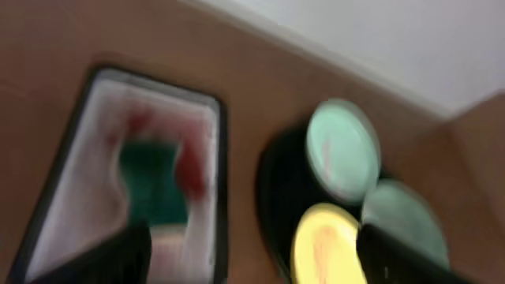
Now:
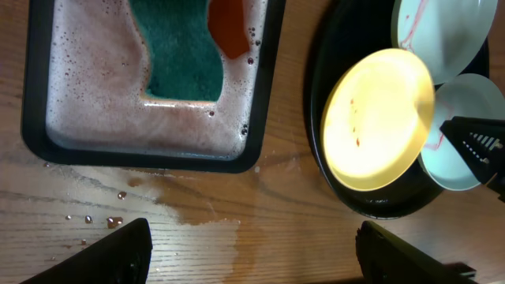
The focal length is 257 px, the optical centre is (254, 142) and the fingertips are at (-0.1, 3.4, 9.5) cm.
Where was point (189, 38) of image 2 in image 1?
[160, 188]
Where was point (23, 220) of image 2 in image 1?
out of view
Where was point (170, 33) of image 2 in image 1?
[146, 186]
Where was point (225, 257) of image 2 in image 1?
out of view
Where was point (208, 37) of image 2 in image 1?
[175, 187]
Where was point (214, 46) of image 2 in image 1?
[179, 192]
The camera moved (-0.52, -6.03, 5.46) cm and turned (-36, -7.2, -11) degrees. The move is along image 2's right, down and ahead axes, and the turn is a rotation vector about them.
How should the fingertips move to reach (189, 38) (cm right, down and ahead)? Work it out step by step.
Same point in image 1: (160, 188)
Lens distortion: small
Corrected for the turn = (160, 188) rotated by (36, 7.2, 11) degrees = (197, 2)
Shift in y = 2 - 38 = -36 px
Pixels from centre = 2 - 142 = -140 px
Depth = (focal length · move down - pixels from centre · move ahead) / shift = (257 · (-6.03) - (-140) · 5.46) / (-36) = (-1549.71 - (-764.4)) / (-36) = -785.31 / (-36) = 21.8 cm
Right of the camera = (x - centre x) · depth / focal length = (189 - 254) · 21.8 / 257 = -5.5 cm
Down from the camera = (y - centre y) · depth / focal length = (38 - 142) · 21.8 / 257 = -8.8 cm
Offset = (right, down, depth) - fingertips = (-5.5, -8.8, 21.8) - (-0.1, 3.4, 9.5) = (-5.4, -12.2, 12.3) cm
Between the fingers? no
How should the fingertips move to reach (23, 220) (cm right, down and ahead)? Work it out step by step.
Same point in image 1: out of view, so can't triangulate
Depth ≈ 21.8 cm
Right of the camera ≈ -19.9 cm
Down from the camera ≈ 6.7 cm
Offset = (right, down, depth) - fingertips = (-19.9, 6.7, 21.8) - (-0.1, 3.4, 9.5) = (-19.8, 3.3, 12.3) cm
Between the fingers? no
